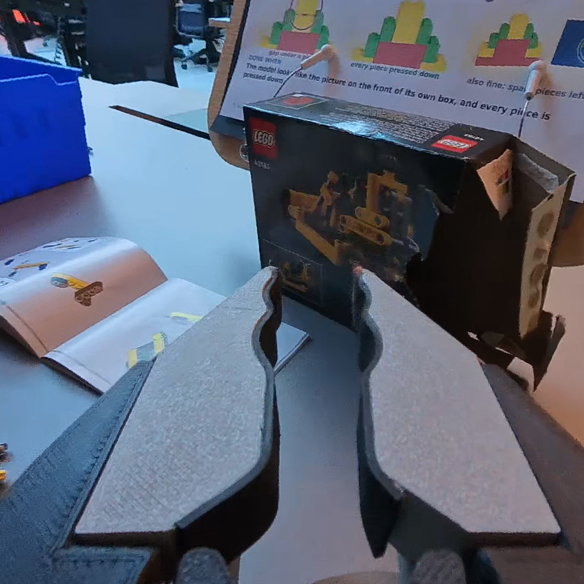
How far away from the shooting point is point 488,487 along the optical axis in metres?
0.066

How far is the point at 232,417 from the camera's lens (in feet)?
0.266

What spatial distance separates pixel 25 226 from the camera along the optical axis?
1.364 ft

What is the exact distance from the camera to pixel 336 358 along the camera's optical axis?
267mm

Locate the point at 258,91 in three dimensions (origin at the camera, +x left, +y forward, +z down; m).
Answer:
(0.024, 0.375, -0.157)

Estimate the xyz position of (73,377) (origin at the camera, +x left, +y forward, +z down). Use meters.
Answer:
(0.118, 0.256, 0.048)

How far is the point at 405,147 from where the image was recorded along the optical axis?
20.3 centimetres

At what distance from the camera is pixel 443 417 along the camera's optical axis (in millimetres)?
79

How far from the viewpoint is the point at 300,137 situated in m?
0.247

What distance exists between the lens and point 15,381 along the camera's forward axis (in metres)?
0.256

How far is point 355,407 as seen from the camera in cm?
23.5
